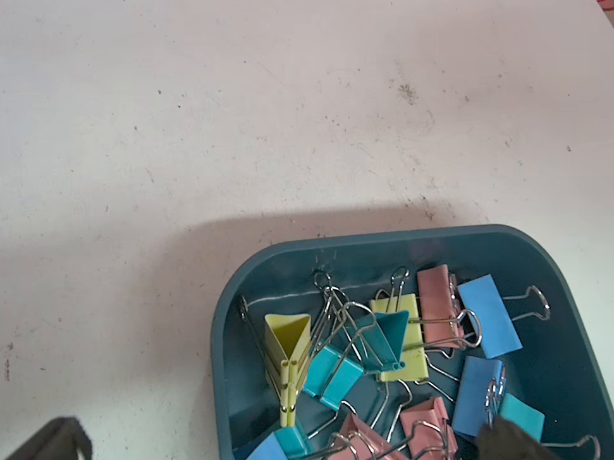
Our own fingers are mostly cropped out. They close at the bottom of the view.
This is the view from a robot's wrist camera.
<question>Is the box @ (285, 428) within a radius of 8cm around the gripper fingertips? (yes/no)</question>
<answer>no</answer>
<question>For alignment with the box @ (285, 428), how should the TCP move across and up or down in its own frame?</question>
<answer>0.4cm right, 11.9cm down</answer>
